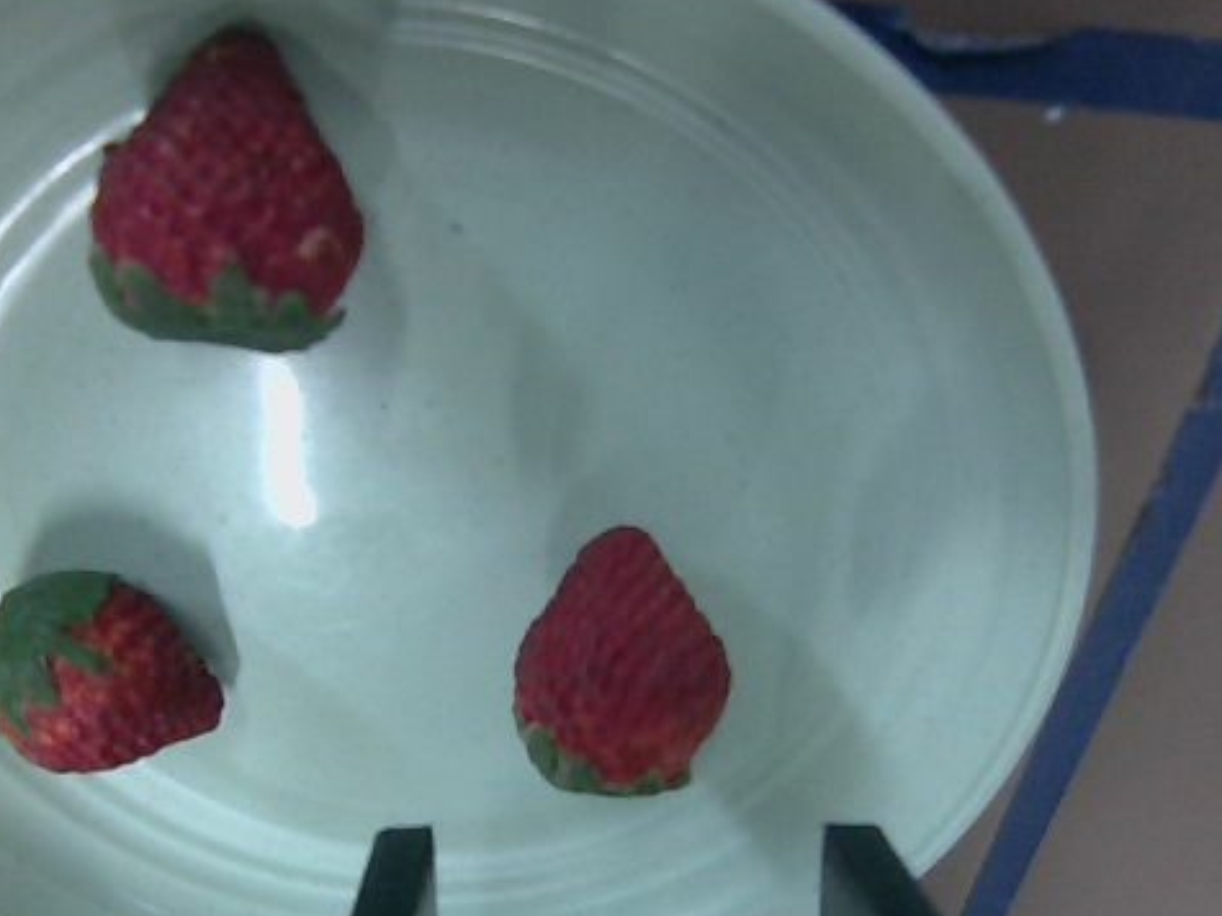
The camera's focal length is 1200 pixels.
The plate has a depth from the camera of 0.162 metres.
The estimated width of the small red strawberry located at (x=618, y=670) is 0.032 metres.
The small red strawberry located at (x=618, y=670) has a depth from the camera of 0.178 metres.
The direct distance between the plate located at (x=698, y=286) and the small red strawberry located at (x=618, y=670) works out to 0.056 metres.
